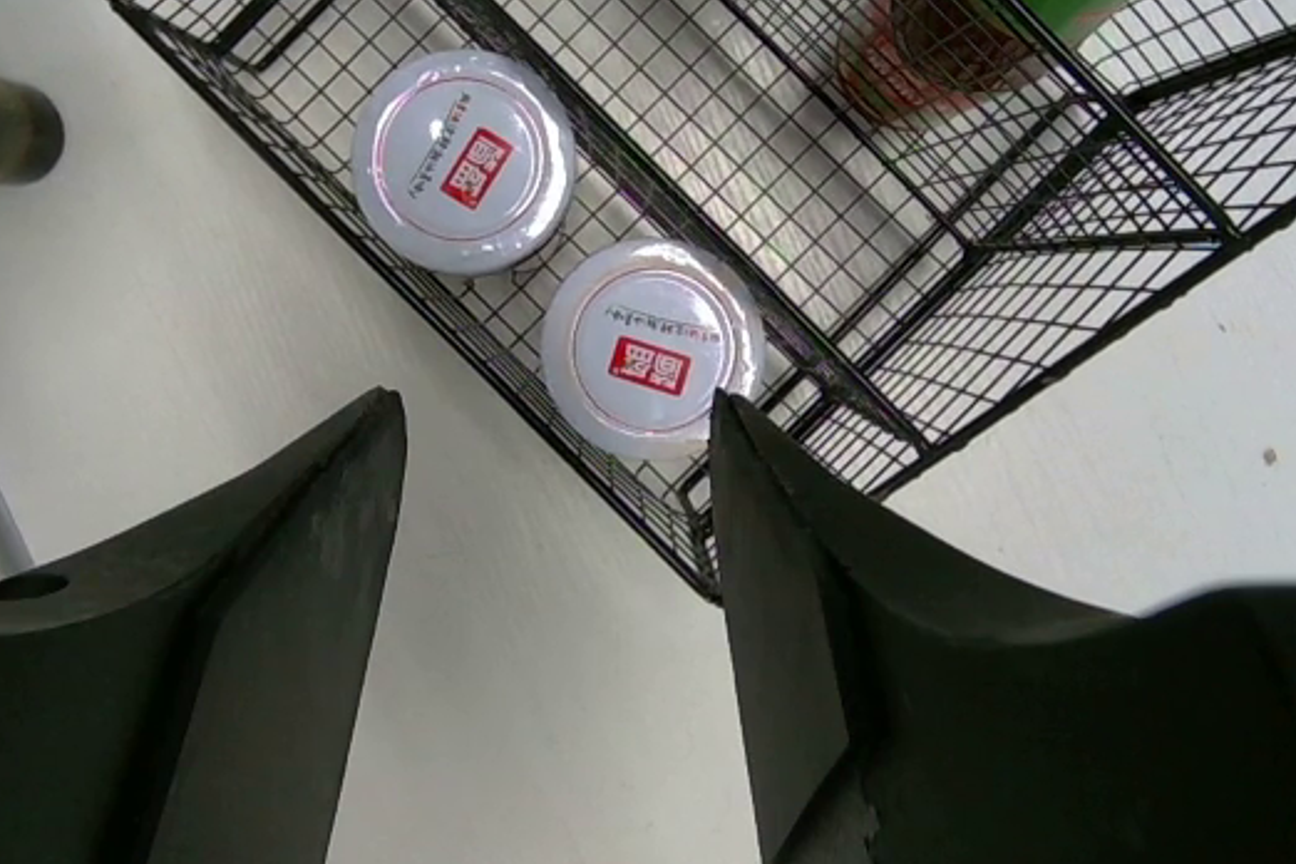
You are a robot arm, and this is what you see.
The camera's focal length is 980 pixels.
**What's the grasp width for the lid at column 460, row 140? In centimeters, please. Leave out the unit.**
5.9

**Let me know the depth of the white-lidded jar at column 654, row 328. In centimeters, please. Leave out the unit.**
26.2

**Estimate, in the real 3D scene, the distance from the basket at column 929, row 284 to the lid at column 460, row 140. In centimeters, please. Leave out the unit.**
21.4

